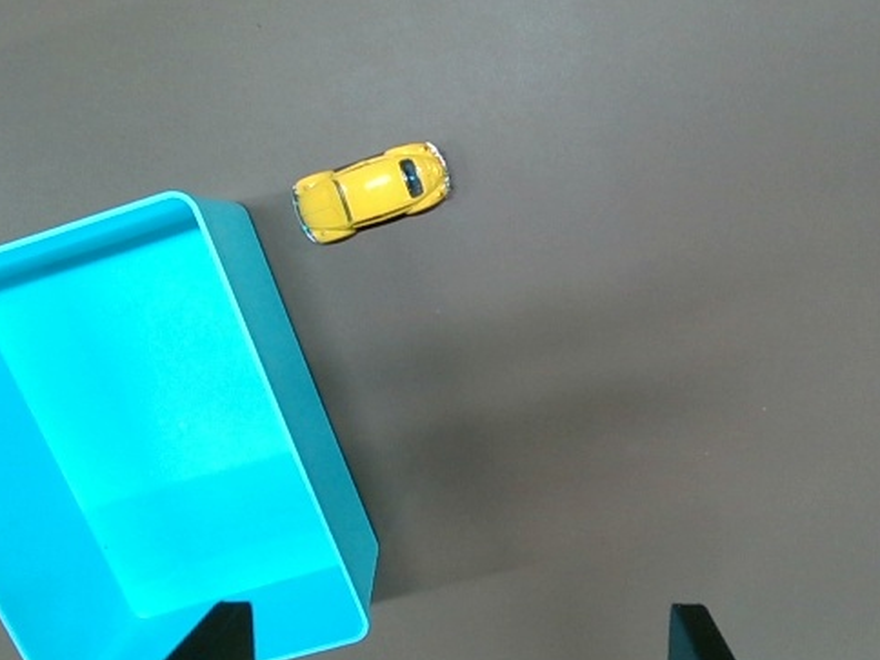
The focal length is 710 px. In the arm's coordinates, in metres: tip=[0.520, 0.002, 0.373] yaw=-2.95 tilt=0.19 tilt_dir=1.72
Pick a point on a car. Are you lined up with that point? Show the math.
Car: at (370, 193)
Where the gripper would land: (498, 298)
Gap right in the picture ≈ -0.085 m
Gap up in the picture ≈ 0.080 m
Picture right, in the arm's axes = (cos(yaw), sin(yaw)) = (cos(-2.95), sin(-2.95)) = (-0.982, -0.190)
Picture up, in the arm's axes = (-sin(yaw), cos(yaw)) = (0.190, -0.982)
Move = gap right × picture right + gap up × picture up = -0.085 × (-0.982, -0.190) + 0.080 × (0.190, -0.982) = (0.099, -0.062) m
New position = tip + move = (0.520, 0.002) + (0.099, -0.062) = (0.619, -0.060) m
Distance to move = √(0.099² + (-0.062)²) = 0.117 m
Lined up (within 0.02 m)? 0.117 ≥ 0.02, so no
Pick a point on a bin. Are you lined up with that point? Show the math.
Bin: at (315, 437)
Where the gripper would land: (498, 298)
Gap right in the picture ≈ -0.132 m
Gap up in the picture ≈ -0.088 m
Picture right, in the arm's axes = (cos(yaw), sin(yaw)) = (cos(-2.95), sin(-2.95)) = (-0.982, -0.190)
Picture up, in the arm's axes = (-sin(yaw), cos(yaw)) = (0.190, -0.982)
Move = gap right × picture right + gap up × picture up = -0.132 × (-0.982, -0.190) + (-0.088) × (0.190, -0.982) = (0.113, 0.111) m
New position = tip + move = (0.520, 0.002) + (0.113, 0.111) = (0.633, 0.113) m
Distance to move = √(0.113² + 0.111²) = 0.158 m
Lined up (within 0.02 m)? 0.158 ≥ 0.02, so no
